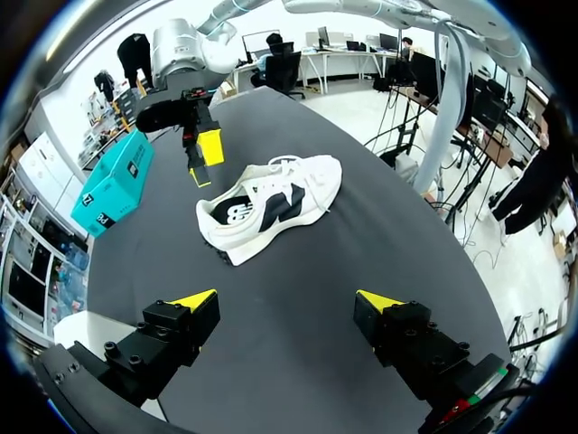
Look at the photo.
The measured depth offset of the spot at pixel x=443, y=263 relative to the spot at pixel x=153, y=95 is 0.086 m.
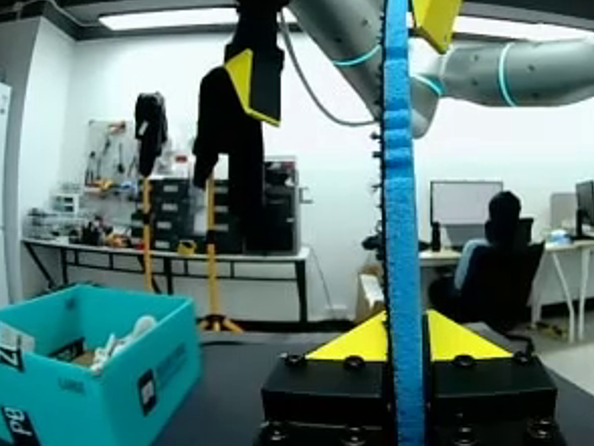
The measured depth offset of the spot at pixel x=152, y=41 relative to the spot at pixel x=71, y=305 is 2.625 m.
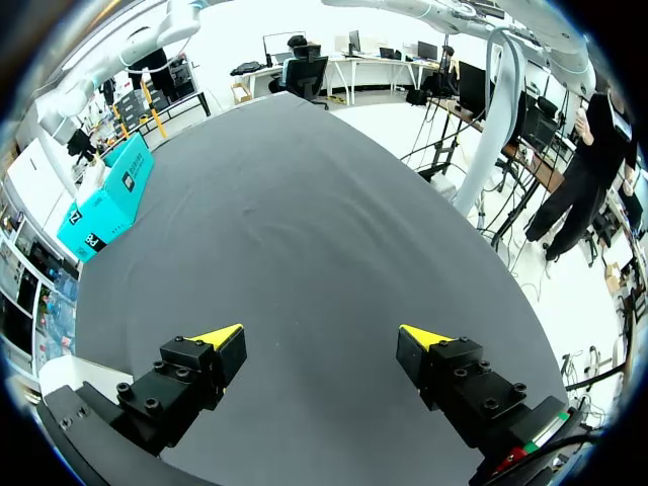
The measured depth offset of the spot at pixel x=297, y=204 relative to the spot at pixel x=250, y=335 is 0.127 m.
